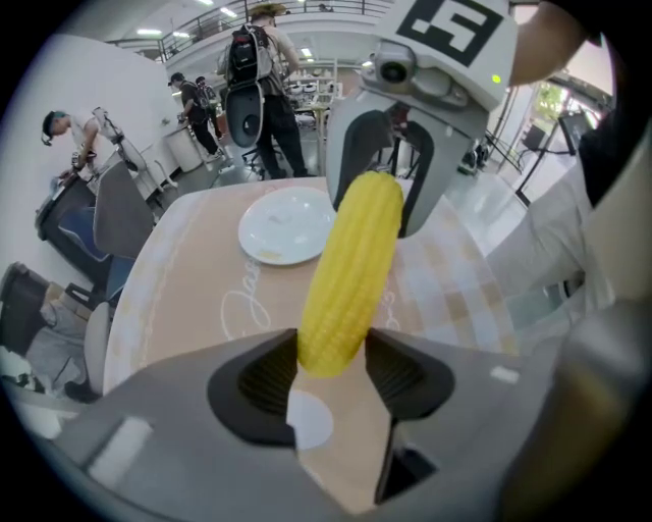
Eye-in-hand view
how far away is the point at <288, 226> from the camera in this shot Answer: 0.221 m
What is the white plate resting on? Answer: The white plate is resting on a table with a peach and checkered covering.
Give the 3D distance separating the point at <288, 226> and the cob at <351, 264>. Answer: 0.159 m
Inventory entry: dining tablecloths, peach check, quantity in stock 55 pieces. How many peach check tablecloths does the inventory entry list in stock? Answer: The entry lists 55 pieces in stock.
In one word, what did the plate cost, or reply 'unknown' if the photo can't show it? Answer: Unknown
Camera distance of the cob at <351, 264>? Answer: 0.087 m
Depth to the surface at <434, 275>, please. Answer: 0.173 m
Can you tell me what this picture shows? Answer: Two grippers hold a yellow corn cob above a table with a white plate on it, while people stand and work in a bright indoor space behind.
